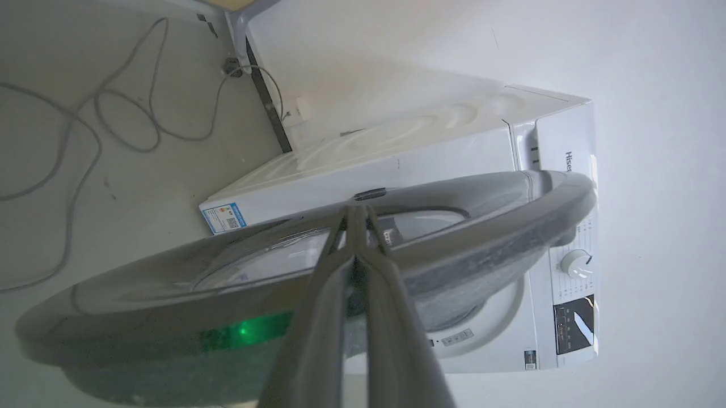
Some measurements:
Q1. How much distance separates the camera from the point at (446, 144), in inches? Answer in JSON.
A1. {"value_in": 20.2}

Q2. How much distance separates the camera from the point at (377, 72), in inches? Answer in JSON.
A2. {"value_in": 39.9}

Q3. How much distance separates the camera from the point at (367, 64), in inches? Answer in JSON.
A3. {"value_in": 39.9}

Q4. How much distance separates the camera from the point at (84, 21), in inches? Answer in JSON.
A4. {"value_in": 21.7}

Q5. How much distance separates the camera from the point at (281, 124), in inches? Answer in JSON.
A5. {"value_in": 45.5}

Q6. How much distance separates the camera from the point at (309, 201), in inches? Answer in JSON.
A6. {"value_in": 24.5}

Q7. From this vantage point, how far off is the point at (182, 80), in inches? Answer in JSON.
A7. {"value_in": 30.1}

